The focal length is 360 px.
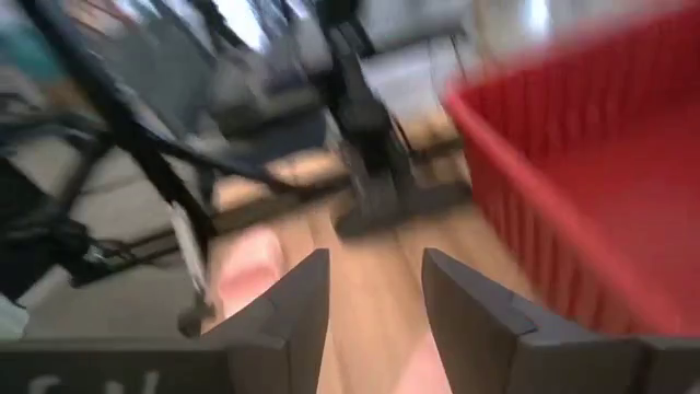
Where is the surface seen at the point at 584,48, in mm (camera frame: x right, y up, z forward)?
(323, 204, 477)

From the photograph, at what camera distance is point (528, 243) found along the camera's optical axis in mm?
390

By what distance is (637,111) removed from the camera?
1.831 feet

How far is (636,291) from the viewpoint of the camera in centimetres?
22.7

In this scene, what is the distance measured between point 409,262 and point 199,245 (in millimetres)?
386

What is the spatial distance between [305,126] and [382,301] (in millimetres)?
599

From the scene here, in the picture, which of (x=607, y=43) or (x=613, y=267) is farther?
(x=607, y=43)

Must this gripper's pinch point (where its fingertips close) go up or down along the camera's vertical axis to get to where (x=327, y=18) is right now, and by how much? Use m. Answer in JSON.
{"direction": "up", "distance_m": 0.281}

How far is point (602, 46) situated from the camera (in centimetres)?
47.9

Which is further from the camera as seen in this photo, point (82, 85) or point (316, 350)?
point (82, 85)

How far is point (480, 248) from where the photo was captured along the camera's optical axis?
1.691 feet

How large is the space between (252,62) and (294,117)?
40.9 cm

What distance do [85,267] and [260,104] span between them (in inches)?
21.49

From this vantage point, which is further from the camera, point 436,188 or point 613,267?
point 436,188

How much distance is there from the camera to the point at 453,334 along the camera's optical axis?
3.26 inches

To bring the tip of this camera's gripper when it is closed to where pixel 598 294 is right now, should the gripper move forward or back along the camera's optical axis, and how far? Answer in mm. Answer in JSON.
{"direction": "forward", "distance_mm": 180}

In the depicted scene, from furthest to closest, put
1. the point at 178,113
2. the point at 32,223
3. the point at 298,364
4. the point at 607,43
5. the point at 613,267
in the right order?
the point at 178,113
the point at 32,223
the point at 607,43
the point at 613,267
the point at 298,364

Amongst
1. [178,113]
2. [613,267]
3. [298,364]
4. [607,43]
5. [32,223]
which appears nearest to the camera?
[298,364]

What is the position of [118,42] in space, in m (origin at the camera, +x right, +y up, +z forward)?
(-0.738, 0.505, 1.130)

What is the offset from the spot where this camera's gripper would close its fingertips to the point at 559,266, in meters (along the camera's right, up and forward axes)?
(0.196, -0.047, 0.232)

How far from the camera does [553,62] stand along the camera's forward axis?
48.0cm

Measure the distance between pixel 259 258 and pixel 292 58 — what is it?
2.394 ft

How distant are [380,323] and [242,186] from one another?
45.6 centimetres

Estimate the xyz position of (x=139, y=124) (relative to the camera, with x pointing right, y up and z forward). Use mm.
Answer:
(-315, 113, 533)

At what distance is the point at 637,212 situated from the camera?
0.48m

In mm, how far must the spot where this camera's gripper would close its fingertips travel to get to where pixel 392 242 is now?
467

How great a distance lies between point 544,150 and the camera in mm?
564
